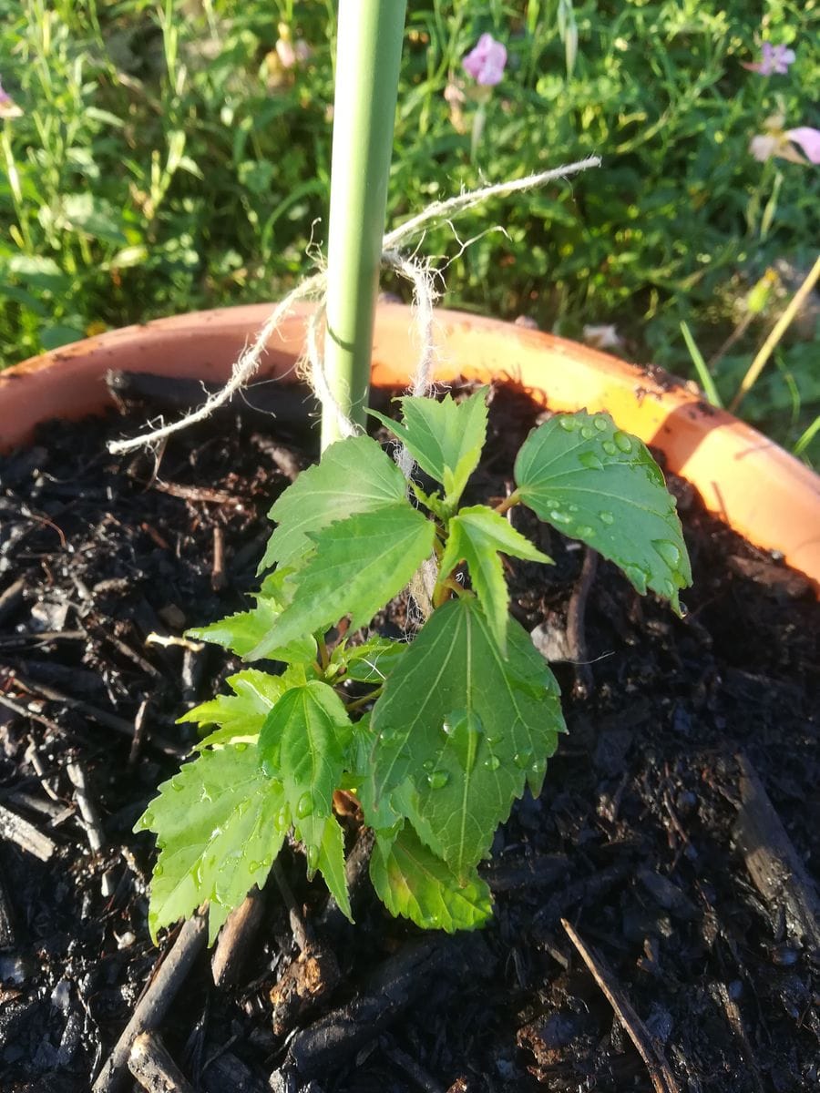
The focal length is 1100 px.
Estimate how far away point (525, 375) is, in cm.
50.3
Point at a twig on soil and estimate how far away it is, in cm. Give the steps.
Position in the image: (83, 709)
Endpoints: (0, 694), (186, 753)
Apparent size = sqrt((186 - 0)^2 + (753 - 694)^2) = 195 px
Actual size: about 7.3 cm
Distance = focal length * actual size / apparent size = 1100 * 7.3 / 195 = 41.2 cm
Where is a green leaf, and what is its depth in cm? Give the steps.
Position in the image: (461, 732)
Endpoints: (431, 848), (479, 603)
Apparent size = sqrt((479 - 431)^2 + (848 - 603)^2) = 250 px
Actual size: about 6.4 cm
Distance = focal length * actual size / apparent size = 1100 * 6.4 / 250 = 28.2 cm
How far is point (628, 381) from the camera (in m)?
0.478
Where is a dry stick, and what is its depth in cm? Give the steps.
Position in the image: (579, 624)
Endpoints: (579, 695), (587, 546)
Apparent size = sqrt((587 - 579)^2 + (695 - 546)^2) = 149 px
Actual size: about 5.8 cm
Distance = focal length * actual size / apparent size = 1100 * 5.8 / 149 = 42.8 cm
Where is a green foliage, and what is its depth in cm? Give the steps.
Position in the image: (417, 688)
Endpoints: (155, 928), (589, 416)
Apparent size = sqrt((589 - 155)^2 + (928 - 416)^2) = 671 px
Actual size: about 18.3 cm
Distance = focal length * actual size / apparent size = 1100 * 18.3 / 671 = 30.0 cm
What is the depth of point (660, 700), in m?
0.420
